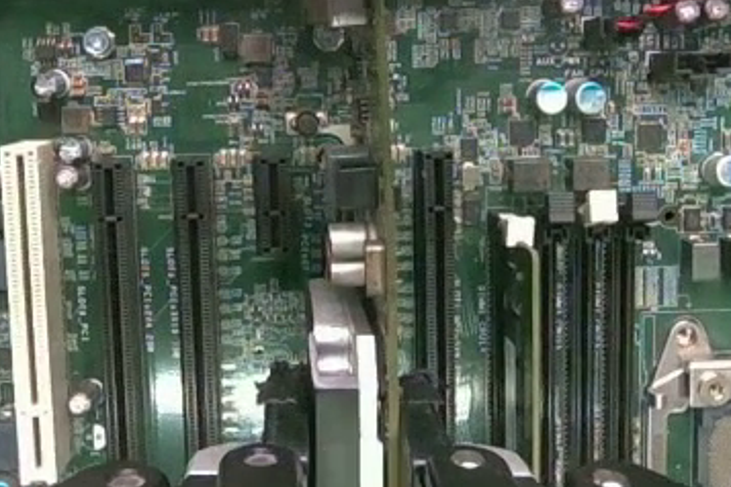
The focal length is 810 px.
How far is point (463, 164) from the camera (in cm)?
20.9
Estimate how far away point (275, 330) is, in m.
0.211
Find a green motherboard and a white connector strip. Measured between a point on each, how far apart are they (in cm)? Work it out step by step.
Green motherboard: pixel (209, 107), depth: about 20.7 cm
White connector strip: pixel (27, 162), depth: about 19.5 cm
Gap across the image: about 4.5 cm
Depth gap = 20.7 - 19.5 = 1.2 cm
Straight-line distance = sqrt(gap across the image^2 + depth gap^2) = sqrt(4.5^2 + 1.2^2) = 4.7 cm
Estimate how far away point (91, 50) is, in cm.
20.6
